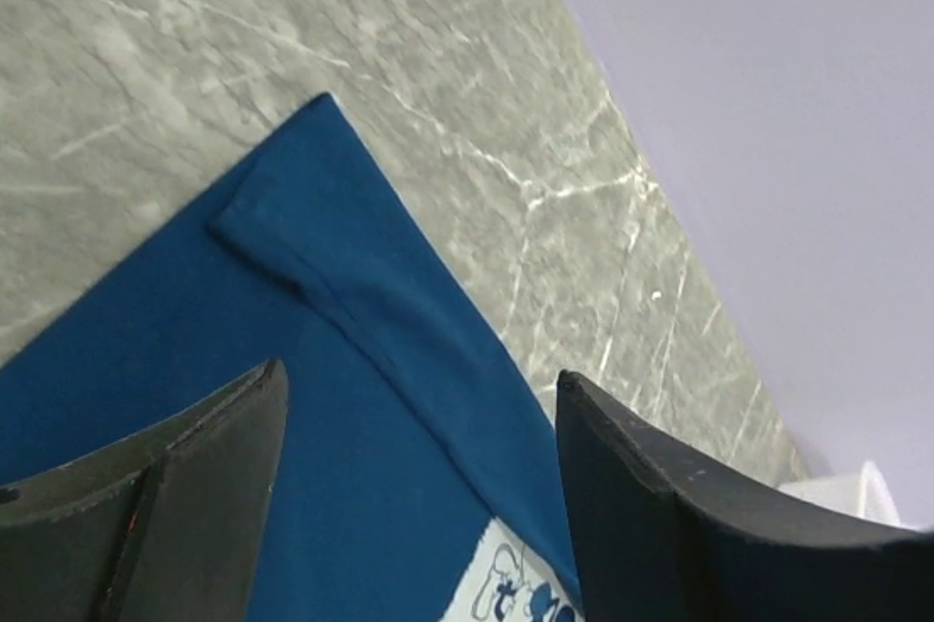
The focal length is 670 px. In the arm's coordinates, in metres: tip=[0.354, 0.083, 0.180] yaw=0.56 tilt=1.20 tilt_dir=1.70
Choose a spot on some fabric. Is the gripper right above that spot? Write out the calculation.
Fabric: pixel (417, 573)
Where the gripper would land: (128, 381)
Error right in the picture ≈ 0.167 m
Error up in the picture ≈ -0.104 m
Picture right, in the arm's axes = (cos(yaw), sin(yaw)) = (cos(0.56), sin(0.56)) = (0.847, 0.531)
Picture up, in the arm's axes = (-sin(yaw), cos(yaw)) = (-0.531, 0.847)
Move = error right × picture right + error up × picture up = 0.167 × (0.847, 0.531) + (-0.104) × (-0.531, 0.847) = (0.197, 0.001) m
Goal = tip + move = (0.354, 0.083) + (0.197, 0.001) = (0.551, 0.084) m
Length of the move = √(0.197² + 0.001²) = 0.197 m
Lined up (within 0.02 m)? 0.197 ≥ 0.02, so no
